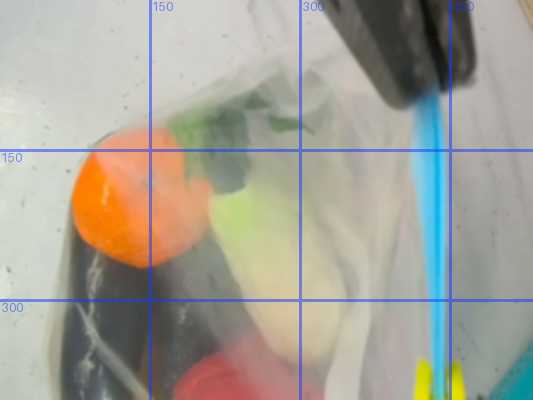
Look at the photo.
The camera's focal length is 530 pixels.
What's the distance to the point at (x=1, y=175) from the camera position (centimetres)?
Around 39.2 cm.
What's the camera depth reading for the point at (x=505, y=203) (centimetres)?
Roughly 40.6 cm from the viewpoint.
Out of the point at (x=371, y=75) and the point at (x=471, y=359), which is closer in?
The point at (x=371, y=75) sits closer.
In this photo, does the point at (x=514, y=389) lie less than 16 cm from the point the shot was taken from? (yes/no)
No.
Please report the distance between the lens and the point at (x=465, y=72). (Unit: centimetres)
The depth is 6.4 cm.
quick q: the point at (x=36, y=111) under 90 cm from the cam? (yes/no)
Yes.
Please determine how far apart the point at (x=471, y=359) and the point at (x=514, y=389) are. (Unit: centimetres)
My estimate is 10.6 cm.
